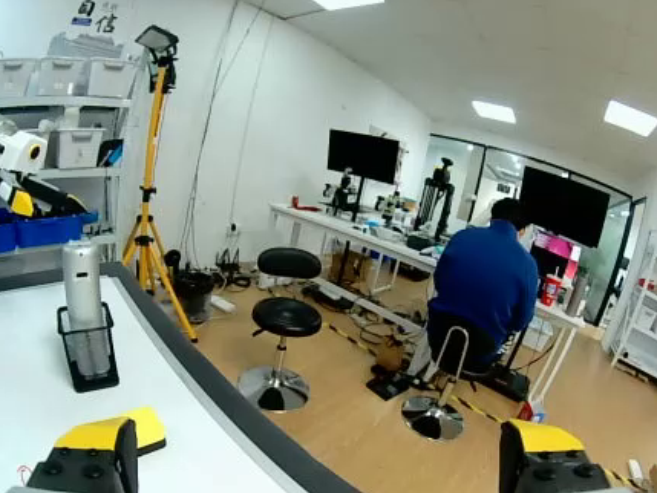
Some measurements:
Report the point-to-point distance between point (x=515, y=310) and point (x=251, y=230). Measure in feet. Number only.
8.7
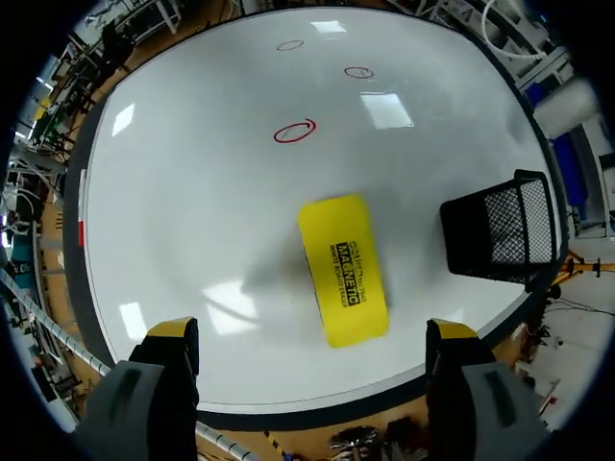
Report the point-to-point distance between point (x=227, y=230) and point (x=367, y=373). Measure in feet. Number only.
0.6
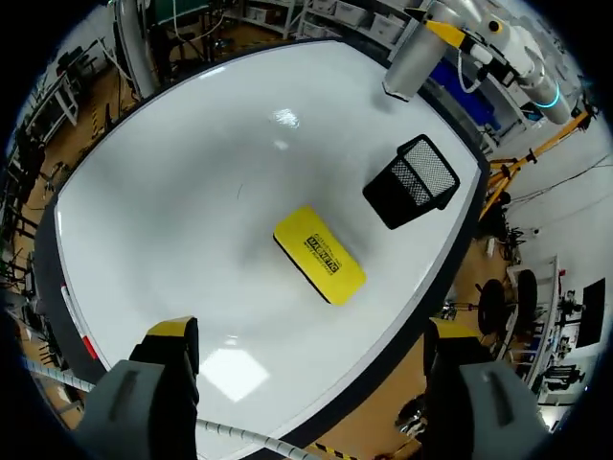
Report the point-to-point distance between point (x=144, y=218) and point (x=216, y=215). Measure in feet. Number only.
0.4
